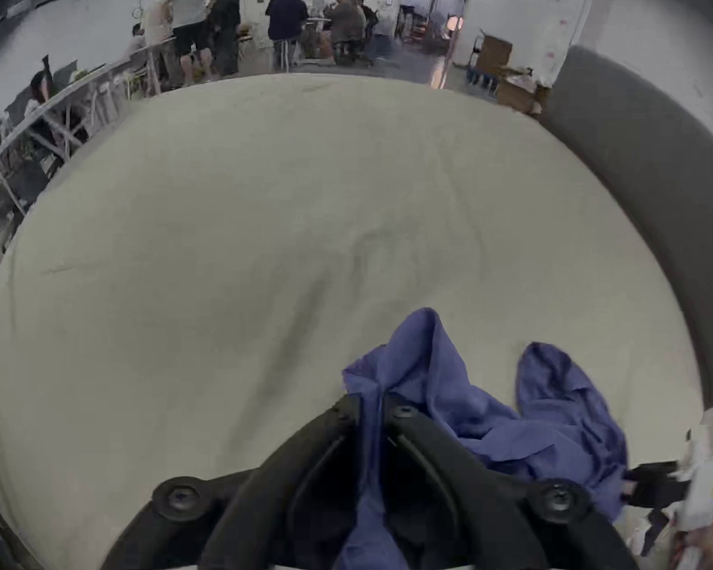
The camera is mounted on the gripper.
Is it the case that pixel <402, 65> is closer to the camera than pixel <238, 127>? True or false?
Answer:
False
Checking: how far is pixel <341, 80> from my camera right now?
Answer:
0.718 m
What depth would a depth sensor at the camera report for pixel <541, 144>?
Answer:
0.677 m
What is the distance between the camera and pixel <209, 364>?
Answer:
0.211 m
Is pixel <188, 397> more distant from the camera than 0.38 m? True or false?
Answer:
False
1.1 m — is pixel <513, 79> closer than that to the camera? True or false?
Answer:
False
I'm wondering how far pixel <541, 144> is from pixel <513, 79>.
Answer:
3.929 m
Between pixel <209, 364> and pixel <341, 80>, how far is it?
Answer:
0.952 m
